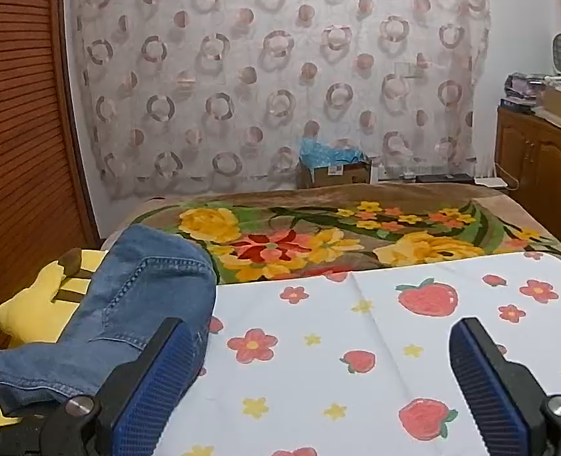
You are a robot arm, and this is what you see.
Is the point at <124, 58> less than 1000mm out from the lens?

no

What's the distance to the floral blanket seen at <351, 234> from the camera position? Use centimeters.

117.8cm

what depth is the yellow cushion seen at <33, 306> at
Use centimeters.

56.8cm

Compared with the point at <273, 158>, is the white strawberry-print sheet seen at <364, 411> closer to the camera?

yes

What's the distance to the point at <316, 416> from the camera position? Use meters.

0.321m

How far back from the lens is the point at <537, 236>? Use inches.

43.0in

